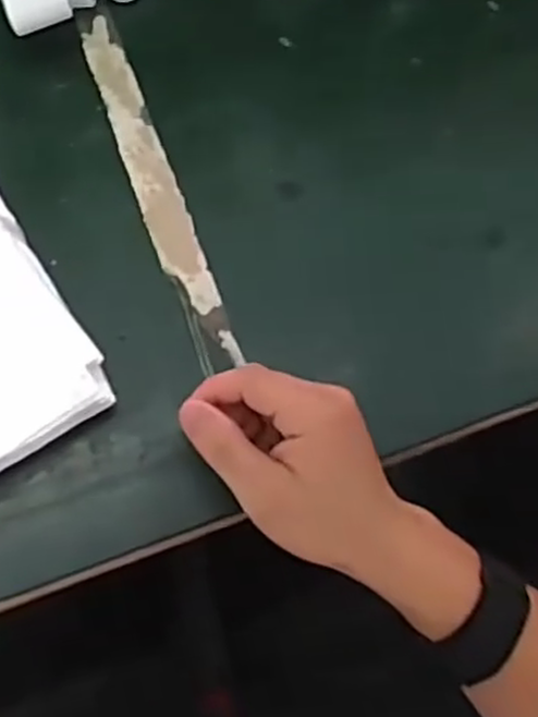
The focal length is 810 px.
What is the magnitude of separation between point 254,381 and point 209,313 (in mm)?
91

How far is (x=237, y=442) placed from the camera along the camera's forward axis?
408 millimetres

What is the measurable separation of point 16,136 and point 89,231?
0.085m

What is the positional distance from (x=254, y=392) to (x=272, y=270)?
0.148 metres

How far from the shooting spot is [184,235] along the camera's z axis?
0.500 m

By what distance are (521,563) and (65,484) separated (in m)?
0.908

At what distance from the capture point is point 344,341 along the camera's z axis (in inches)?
21.22

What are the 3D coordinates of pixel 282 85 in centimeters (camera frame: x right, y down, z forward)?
(0.9, -18.4, 52.1)

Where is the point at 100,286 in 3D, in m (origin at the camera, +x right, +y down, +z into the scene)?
(-0.104, -0.046, 0.490)

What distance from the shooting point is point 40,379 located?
0.435 m

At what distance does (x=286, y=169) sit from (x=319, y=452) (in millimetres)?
202

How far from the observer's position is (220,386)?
417mm

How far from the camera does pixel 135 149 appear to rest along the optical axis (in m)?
0.513

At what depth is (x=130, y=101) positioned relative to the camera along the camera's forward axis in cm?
52.0

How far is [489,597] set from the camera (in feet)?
1.409

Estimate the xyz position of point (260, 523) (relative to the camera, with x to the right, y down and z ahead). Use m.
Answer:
(-0.006, 0.076, 0.414)

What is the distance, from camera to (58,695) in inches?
24.79
